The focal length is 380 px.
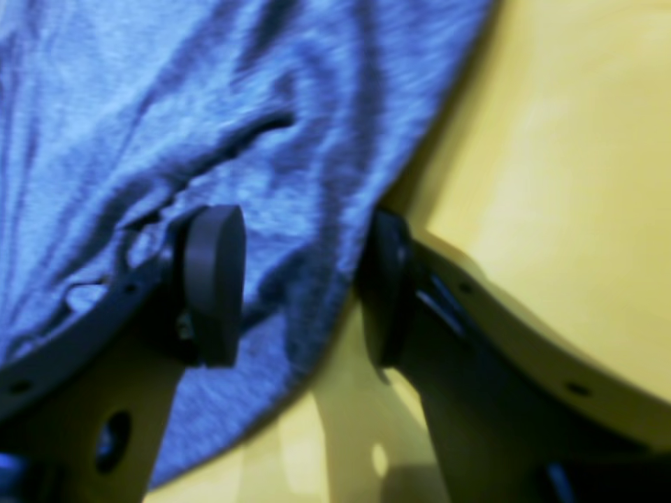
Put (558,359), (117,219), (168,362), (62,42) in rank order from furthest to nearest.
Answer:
1. (62,42)
2. (117,219)
3. (168,362)
4. (558,359)

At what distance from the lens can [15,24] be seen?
0.427m

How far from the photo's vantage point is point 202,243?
0.270 feet

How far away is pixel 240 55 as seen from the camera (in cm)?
16.0

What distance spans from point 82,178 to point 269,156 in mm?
191

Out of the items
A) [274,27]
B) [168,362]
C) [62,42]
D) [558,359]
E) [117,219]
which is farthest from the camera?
[62,42]

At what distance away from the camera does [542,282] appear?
0.313 ft

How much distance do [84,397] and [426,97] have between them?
0.110 m

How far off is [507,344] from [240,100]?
0.139m

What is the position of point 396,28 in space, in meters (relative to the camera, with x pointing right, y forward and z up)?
(0.019, 0.120, 0.070)

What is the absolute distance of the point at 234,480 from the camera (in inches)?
5.96

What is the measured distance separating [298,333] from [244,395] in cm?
4.1

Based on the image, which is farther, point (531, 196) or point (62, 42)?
point (62, 42)

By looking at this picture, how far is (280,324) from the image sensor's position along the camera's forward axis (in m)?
0.129

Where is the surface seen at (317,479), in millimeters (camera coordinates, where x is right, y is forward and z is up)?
(-6, 128, -77)

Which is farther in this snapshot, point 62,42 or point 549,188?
point 62,42

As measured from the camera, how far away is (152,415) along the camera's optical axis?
0.257 feet

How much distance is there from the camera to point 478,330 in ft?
0.221

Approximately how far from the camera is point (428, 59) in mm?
114

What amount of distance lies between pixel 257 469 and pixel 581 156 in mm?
147

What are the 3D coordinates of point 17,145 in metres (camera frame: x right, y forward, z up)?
(-0.331, 0.381, 0.110)

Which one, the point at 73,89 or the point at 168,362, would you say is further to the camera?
the point at 73,89

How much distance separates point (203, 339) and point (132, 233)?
0.147m
